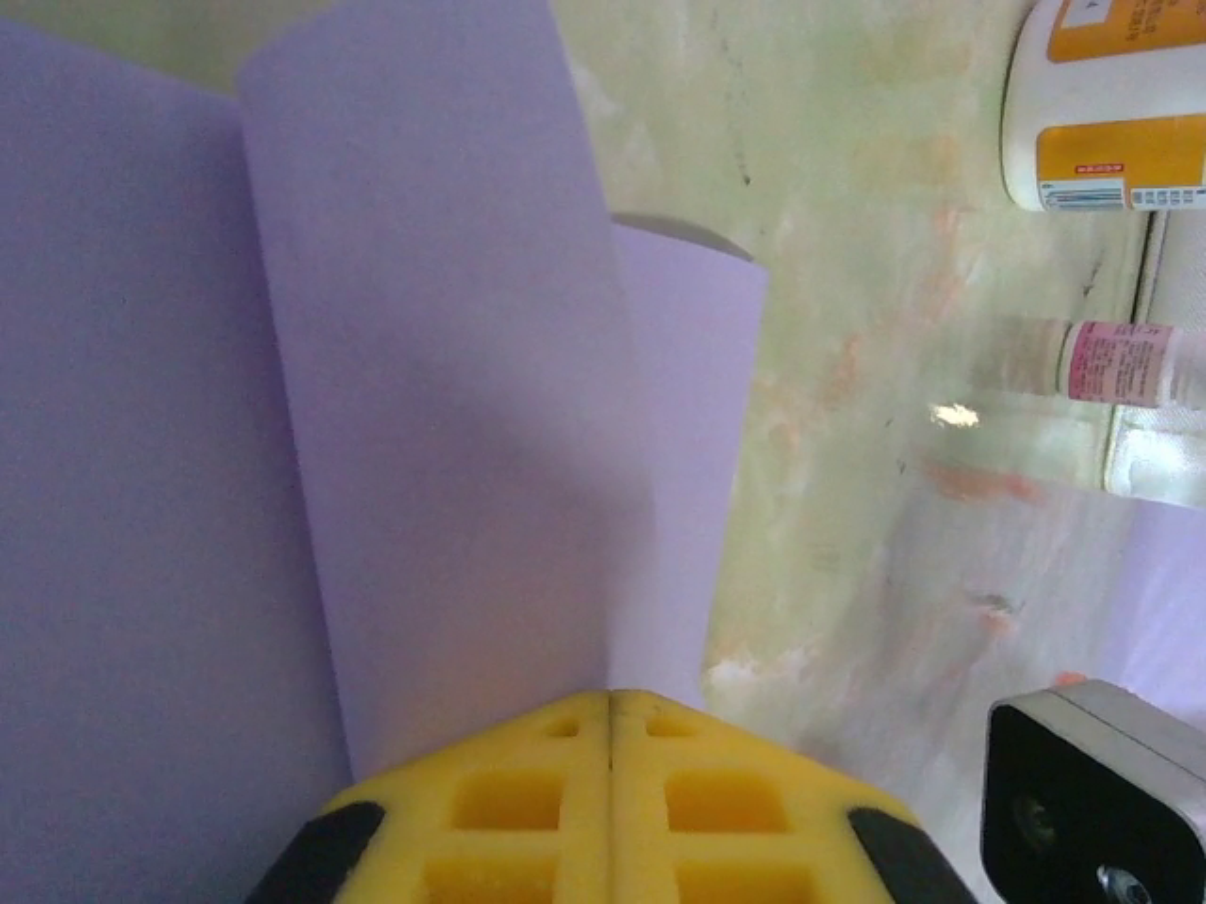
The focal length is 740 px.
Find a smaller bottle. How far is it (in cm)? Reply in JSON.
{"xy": [1150, 366], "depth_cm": 24.6}
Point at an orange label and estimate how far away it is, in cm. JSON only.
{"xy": [1140, 164], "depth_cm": 16.0}
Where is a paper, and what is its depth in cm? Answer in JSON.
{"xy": [174, 742], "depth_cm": 5.8}
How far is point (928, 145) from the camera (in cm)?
14.4
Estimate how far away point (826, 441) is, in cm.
13.5
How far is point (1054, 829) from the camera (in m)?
0.14
